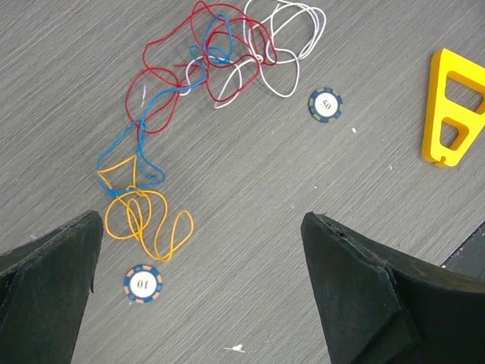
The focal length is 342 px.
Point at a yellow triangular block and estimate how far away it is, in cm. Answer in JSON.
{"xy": [472, 72], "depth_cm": 39.4}
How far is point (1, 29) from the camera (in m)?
0.35
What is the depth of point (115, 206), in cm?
36.1
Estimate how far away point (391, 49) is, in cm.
40.0
